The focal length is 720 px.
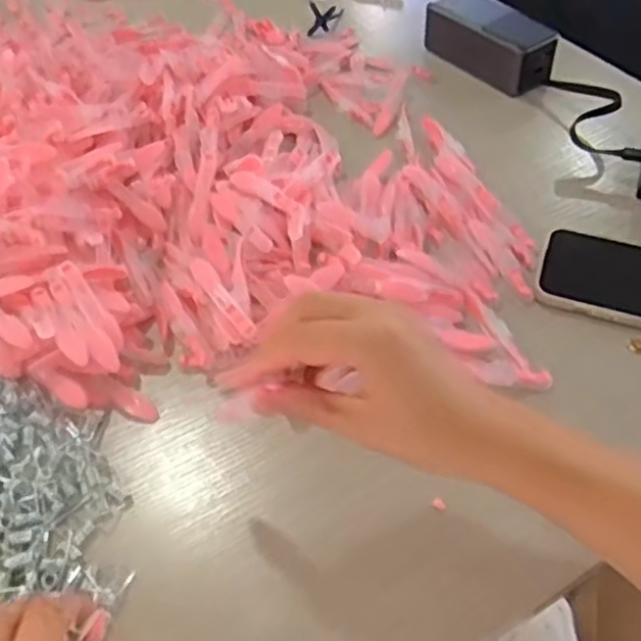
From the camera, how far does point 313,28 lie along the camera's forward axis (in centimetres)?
72.0

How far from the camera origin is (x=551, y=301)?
0.486 m

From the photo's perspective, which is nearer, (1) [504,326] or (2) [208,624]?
(2) [208,624]

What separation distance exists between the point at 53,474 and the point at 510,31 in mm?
517

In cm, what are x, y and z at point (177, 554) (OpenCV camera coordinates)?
(-8.1, 13.2, 41.6)

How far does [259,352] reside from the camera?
31.9 centimetres

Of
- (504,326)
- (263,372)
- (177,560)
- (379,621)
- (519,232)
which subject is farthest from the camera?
(519,232)

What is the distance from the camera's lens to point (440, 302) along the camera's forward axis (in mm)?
481

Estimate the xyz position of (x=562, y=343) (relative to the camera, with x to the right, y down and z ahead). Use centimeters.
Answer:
(15.6, 1.4, 46.6)

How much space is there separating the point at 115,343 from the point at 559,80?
461 mm

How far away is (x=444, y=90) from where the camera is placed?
659 millimetres

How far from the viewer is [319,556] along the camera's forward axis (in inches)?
15.49

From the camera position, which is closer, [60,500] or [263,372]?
[263,372]

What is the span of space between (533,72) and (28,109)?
43.6cm

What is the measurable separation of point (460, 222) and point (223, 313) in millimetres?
192

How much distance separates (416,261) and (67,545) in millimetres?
283

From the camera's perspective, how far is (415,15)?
0.755m

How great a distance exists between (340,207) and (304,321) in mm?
213

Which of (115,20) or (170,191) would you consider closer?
(170,191)

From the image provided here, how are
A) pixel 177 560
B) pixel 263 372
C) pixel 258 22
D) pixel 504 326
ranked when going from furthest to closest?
1. pixel 258 22
2. pixel 504 326
3. pixel 177 560
4. pixel 263 372

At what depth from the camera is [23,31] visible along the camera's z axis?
0.743 m

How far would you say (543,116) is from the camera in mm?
626

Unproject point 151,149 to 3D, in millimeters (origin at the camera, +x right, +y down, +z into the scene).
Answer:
(-136, -138, 565)
